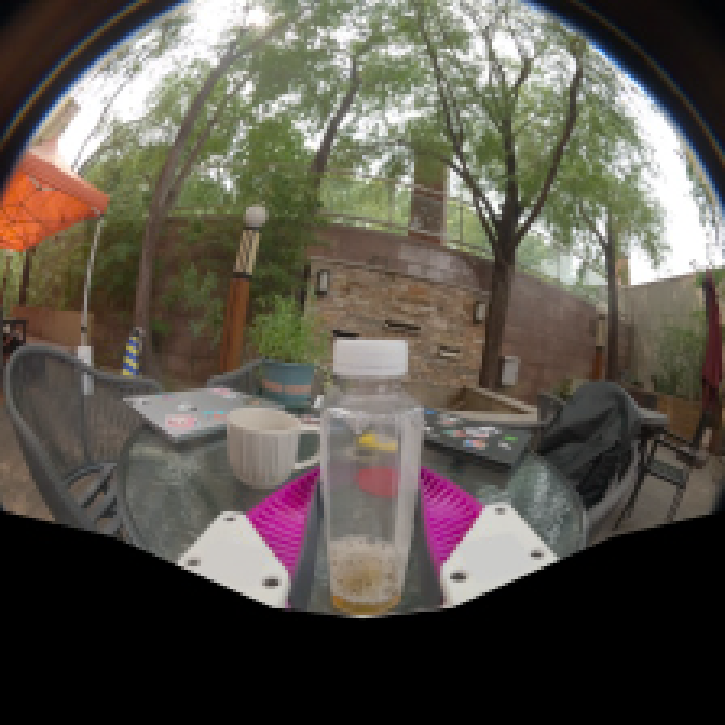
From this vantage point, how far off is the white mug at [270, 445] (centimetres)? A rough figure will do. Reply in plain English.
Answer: Looking through the camera, the white mug at [270, 445] is about 29 cm away.
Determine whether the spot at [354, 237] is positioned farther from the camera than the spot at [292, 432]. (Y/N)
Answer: Y
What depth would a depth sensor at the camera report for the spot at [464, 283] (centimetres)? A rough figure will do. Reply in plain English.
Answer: The distance between the lens and the spot at [464, 283] is 337 cm.
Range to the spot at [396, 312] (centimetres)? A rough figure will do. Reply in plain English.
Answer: From the viewpoint of this photo, the spot at [396, 312] is 330 cm away.
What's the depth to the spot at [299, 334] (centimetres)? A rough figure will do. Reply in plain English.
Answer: The spot at [299, 334] appears at a camera distance of 69 cm.
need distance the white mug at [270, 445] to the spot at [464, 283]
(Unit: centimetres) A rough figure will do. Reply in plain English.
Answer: In the real scene, the white mug at [270, 445] and the spot at [464, 283] are separated by 355 cm, point to point.
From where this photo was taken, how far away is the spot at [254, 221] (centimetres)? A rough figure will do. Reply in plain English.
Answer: The picture puts the spot at [254, 221] at a depth of 221 cm.
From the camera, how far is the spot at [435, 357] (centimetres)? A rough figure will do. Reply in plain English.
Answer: From the viewpoint of this photo, the spot at [435, 357] is 347 cm away.
